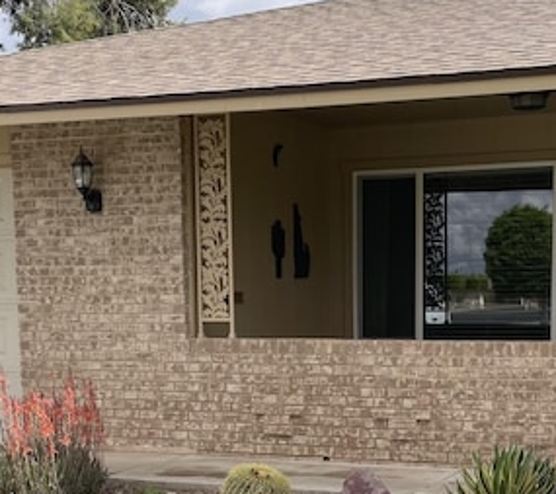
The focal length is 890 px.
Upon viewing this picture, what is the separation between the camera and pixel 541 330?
370 inches

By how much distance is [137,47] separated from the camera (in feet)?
31.4

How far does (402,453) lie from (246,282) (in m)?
2.41

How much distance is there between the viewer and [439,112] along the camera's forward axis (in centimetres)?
919

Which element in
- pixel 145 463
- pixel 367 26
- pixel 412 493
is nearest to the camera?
pixel 412 493

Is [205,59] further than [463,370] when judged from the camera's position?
Yes

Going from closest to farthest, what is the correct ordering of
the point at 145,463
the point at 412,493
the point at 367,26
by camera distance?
the point at 412,493 → the point at 145,463 → the point at 367,26

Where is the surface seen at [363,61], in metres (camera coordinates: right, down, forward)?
(0.69, -1.48, 7.08)

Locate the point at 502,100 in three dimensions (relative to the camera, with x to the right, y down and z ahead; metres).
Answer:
(2.25, -1.46, 8.76)

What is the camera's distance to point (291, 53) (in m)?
7.89

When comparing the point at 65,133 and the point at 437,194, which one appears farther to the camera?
the point at 437,194

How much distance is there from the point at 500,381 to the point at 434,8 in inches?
172

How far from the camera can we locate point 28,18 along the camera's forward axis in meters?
19.4

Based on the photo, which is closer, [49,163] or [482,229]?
[49,163]

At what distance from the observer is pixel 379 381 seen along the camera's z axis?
23.3ft

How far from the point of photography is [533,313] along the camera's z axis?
945cm

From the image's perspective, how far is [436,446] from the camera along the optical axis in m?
6.96

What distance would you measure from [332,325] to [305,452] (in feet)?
10.7

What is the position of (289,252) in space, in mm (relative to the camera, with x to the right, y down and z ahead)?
(131, 61, 9424)

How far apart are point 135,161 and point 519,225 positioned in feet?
13.9

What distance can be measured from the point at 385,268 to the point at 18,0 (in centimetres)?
1337

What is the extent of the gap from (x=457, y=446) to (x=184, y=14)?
16599 mm

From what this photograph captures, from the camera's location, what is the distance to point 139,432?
780 centimetres
